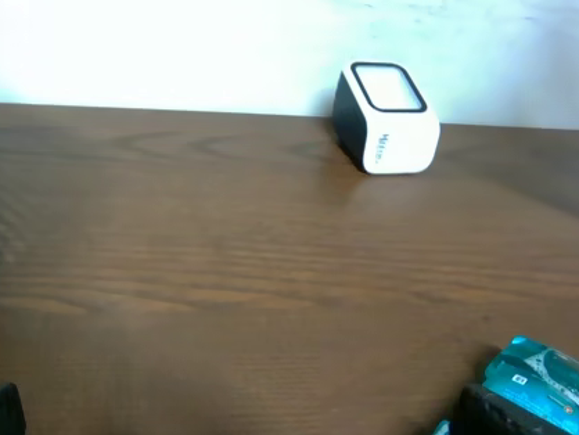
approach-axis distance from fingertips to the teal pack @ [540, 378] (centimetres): 9
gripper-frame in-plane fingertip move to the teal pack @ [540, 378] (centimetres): right by 14; down by 7
